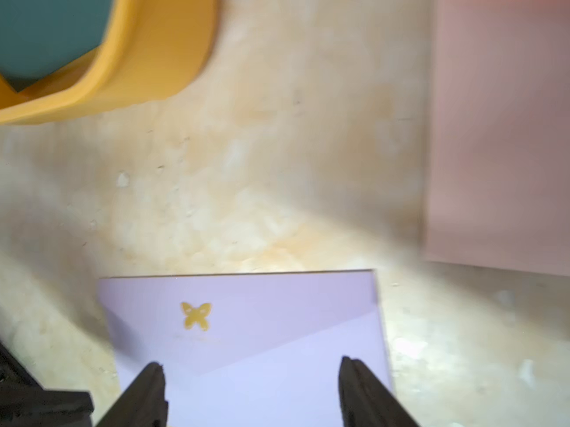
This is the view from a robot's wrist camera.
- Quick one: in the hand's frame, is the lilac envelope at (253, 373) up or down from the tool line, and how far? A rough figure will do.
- down: 0.08 metres
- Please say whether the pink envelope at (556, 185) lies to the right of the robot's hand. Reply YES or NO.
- YES
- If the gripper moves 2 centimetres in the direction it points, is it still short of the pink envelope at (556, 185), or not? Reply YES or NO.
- YES
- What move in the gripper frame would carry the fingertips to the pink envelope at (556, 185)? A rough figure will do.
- right: 0.10 metres, up: 0.05 metres, forward: 0.03 metres
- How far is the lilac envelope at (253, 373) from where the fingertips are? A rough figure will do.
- about 0.10 metres
